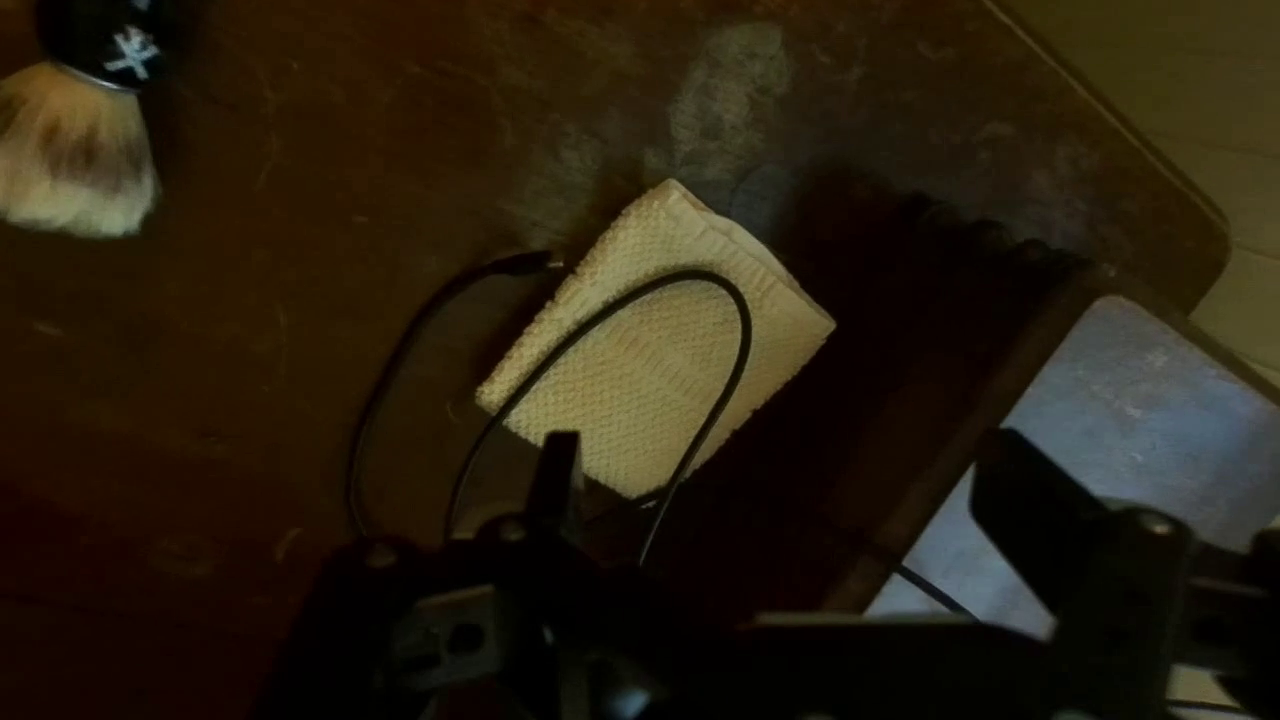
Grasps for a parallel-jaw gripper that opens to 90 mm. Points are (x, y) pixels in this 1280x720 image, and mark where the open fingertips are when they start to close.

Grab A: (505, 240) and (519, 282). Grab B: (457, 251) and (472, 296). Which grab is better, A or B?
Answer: A

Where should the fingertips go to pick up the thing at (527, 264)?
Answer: [[500, 231], [523, 292]]

